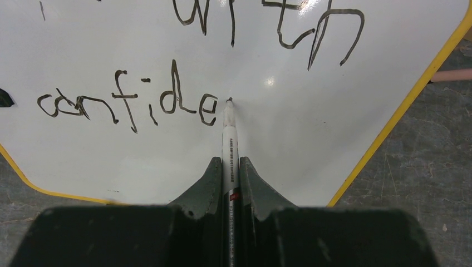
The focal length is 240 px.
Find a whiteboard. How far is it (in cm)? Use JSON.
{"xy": [87, 47], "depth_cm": 16.0}
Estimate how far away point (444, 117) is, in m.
0.350
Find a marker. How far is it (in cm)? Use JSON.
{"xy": [230, 156], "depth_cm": 13.4}
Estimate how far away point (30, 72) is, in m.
0.177
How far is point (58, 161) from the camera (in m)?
0.245
